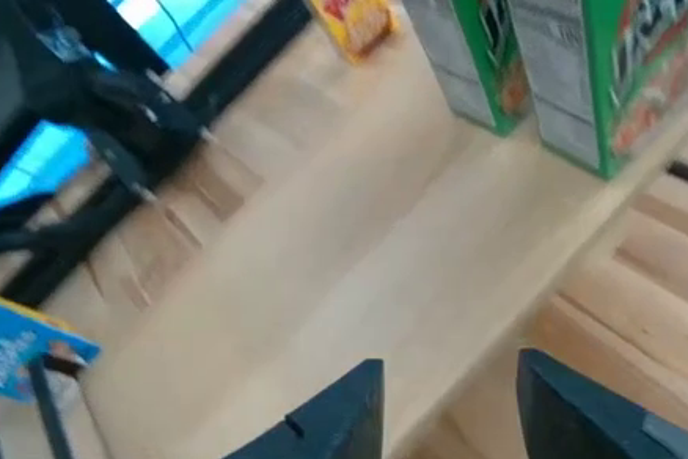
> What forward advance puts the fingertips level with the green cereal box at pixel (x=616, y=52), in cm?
The gripper's remaining advance to be level with the green cereal box at pixel (x=616, y=52) is 11 cm.
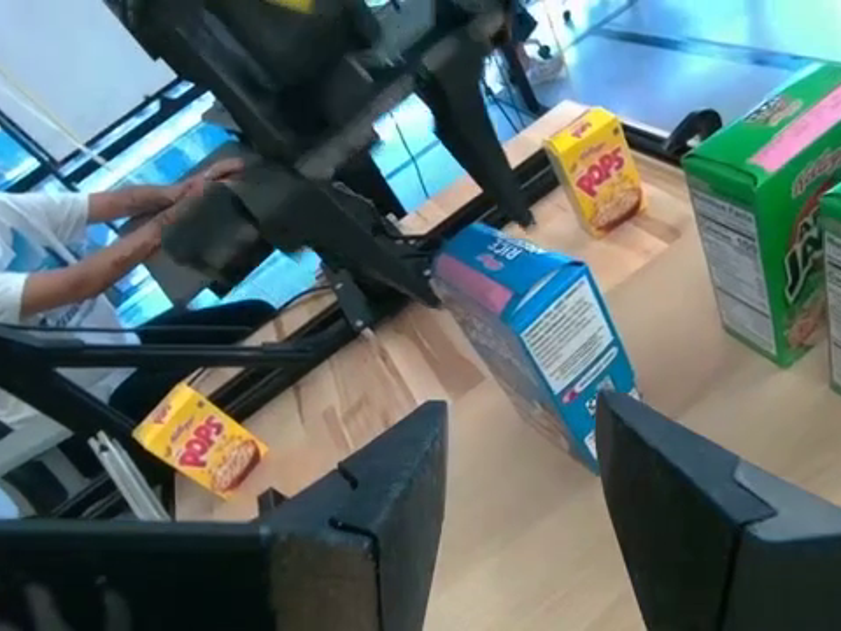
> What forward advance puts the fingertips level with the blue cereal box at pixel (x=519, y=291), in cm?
The gripper's remaining advance to be level with the blue cereal box at pixel (x=519, y=291) is 12 cm.
